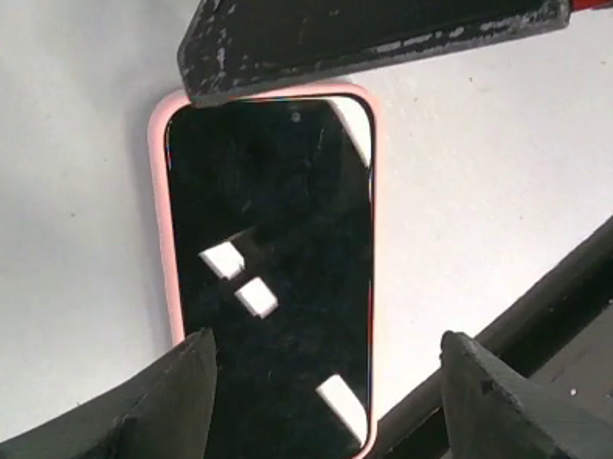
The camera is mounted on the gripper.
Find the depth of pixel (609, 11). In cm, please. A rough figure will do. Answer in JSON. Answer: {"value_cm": 24}
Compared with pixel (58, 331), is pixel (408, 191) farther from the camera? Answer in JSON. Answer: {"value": true}
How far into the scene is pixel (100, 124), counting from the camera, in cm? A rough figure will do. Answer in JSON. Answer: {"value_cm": 18}
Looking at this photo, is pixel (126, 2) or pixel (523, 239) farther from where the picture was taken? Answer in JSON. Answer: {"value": "pixel (523, 239)"}
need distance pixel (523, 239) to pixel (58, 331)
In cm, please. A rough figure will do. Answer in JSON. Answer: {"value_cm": 19}
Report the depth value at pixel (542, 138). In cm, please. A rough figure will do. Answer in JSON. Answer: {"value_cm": 25}
